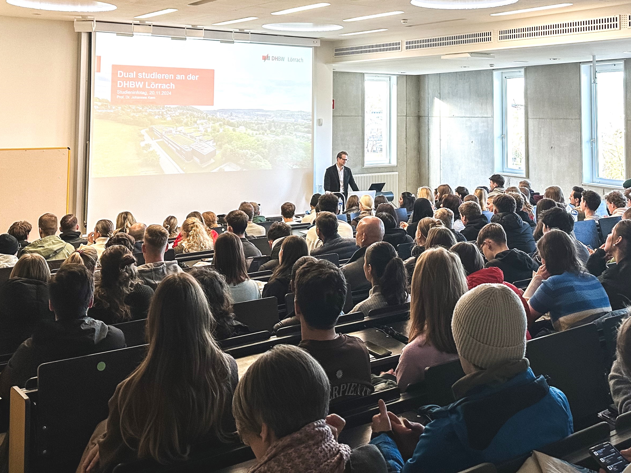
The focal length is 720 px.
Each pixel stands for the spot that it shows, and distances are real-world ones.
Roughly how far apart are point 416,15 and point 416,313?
6994 mm

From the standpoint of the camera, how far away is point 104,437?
234 cm

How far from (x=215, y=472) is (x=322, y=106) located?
1066 centimetres

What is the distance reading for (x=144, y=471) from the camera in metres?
2.15

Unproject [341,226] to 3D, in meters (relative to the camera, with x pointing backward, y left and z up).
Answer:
(-6.61, -0.25, 0.09)

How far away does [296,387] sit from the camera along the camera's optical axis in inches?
65.7

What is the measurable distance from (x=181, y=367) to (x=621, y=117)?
10.5m

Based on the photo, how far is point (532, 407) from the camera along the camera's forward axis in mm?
1897

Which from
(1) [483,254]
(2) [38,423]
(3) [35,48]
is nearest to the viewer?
(2) [38,423]

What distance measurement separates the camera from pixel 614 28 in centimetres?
810

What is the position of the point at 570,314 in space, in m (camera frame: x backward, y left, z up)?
(-3.30, -1.20, -0.37)

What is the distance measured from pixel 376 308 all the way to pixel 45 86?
293 inches

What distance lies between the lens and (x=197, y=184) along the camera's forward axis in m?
11.3

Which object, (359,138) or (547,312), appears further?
(359,138)

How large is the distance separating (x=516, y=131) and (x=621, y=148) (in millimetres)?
2409

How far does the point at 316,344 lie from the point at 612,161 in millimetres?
10093

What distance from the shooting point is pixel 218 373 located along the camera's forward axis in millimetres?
2348

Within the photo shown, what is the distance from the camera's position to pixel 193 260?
19.0ft

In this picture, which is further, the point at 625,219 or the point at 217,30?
the point at 217,30

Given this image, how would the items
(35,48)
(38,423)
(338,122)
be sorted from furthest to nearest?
1. (338,122)
2. (35,48)
3. (38,423)

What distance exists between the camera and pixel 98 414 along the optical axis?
2.77 m

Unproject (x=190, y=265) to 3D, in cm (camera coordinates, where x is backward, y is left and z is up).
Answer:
(-562, 96, -22)
